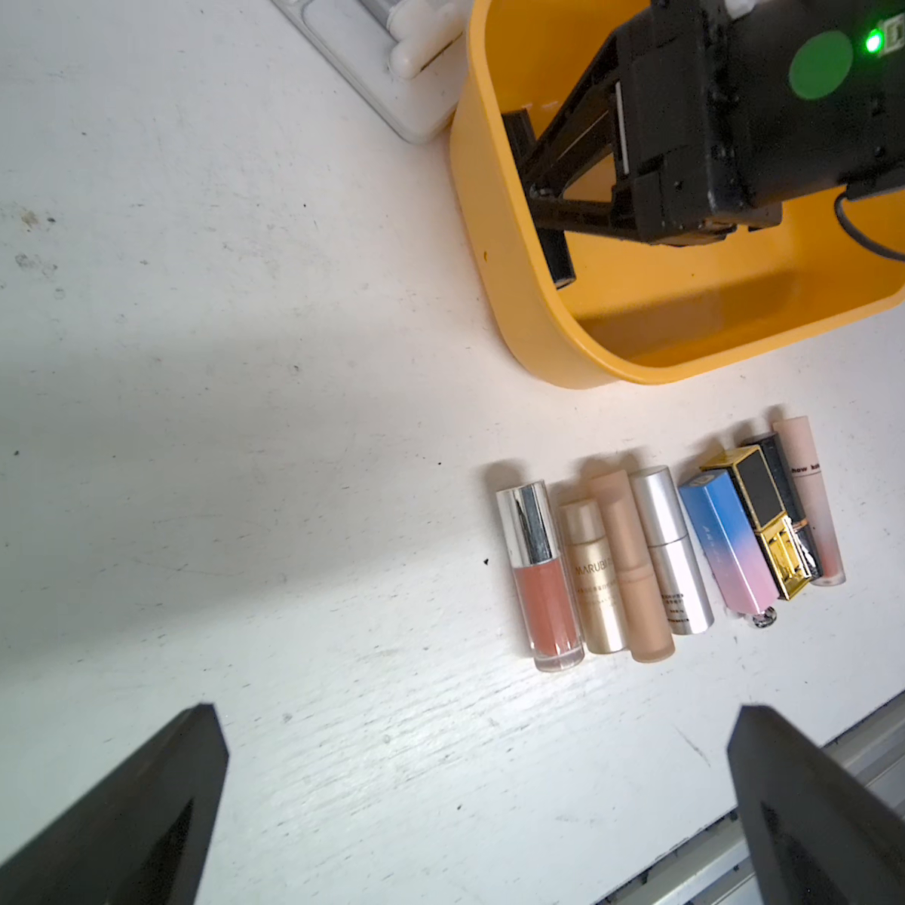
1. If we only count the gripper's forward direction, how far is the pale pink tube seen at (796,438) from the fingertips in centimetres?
19.9 centimeters
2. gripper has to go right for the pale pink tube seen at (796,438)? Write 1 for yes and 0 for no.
1
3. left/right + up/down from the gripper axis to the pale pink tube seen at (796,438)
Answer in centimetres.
17.5 centimeters to the right, 4.0 centimeters down
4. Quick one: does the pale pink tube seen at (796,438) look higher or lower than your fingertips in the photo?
higher
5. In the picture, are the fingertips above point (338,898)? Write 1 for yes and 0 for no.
1
